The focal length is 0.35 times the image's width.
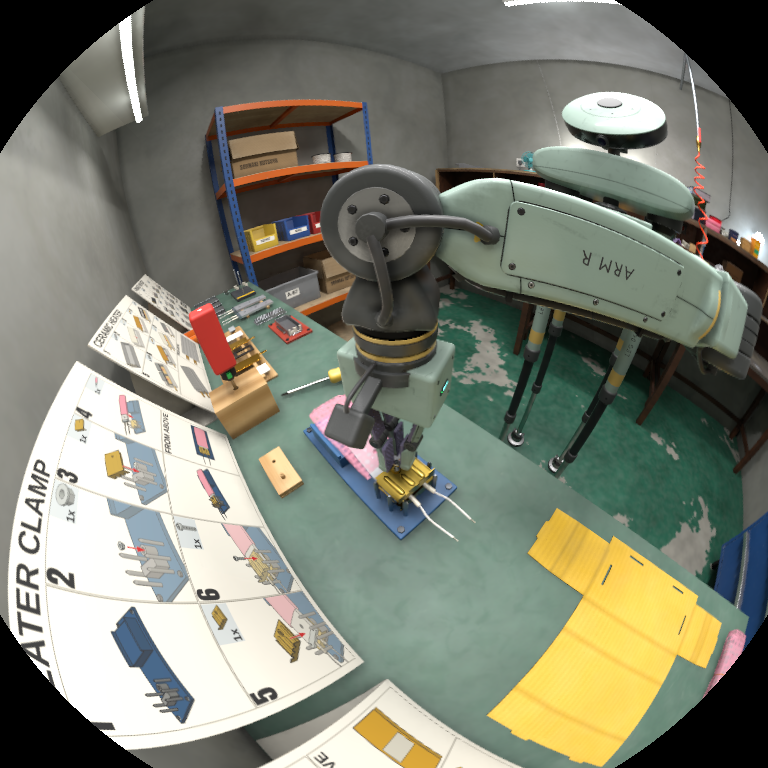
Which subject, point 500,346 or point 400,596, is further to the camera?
point 500,346

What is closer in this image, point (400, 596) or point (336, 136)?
point (400, 596)

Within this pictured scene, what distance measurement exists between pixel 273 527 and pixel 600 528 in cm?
45.1

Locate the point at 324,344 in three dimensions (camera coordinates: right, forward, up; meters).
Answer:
(-0.145, 0.641, 0.096)

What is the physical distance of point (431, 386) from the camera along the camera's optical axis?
0.600ft

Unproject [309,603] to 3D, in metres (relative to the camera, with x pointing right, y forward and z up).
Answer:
(-0.083, 0.222, -0.243)

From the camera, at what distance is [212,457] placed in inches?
13.42

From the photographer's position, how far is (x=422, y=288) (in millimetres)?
153

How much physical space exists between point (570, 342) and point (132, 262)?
311.0cm

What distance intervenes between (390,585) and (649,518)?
1.560 metres

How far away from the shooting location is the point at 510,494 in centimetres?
31.9

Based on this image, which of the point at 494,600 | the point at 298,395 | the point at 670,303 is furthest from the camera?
the point at 298,395

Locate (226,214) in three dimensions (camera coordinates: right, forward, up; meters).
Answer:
(-0.993, 1.265, 1.069)

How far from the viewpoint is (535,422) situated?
1.402 meters

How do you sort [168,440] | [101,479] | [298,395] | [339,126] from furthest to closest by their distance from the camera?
[339,126] → [298,395] → [168,440] → [101,479]

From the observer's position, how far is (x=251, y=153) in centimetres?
89.4

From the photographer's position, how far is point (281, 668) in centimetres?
12.1

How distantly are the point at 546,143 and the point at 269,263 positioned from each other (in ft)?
8.097

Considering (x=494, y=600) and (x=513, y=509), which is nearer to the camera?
(x=494, y=600)

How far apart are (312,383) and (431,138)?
110.06 inches

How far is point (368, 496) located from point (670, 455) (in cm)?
204.1

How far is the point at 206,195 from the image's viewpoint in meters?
1.108

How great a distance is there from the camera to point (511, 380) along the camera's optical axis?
66.64 inches
